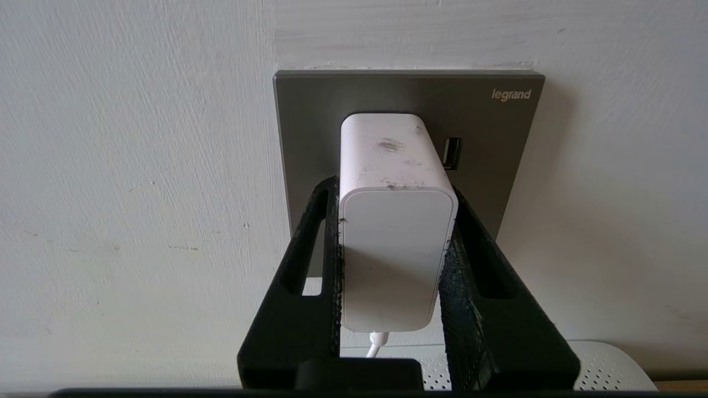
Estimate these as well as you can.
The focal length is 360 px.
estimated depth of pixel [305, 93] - 11.6 cm.
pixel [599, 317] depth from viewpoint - 19.5 cm.
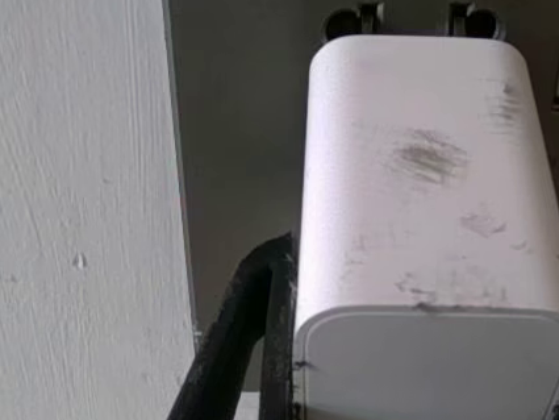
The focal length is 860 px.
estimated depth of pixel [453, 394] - 9.5 cm.
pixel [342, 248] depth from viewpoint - 9.4 cm.
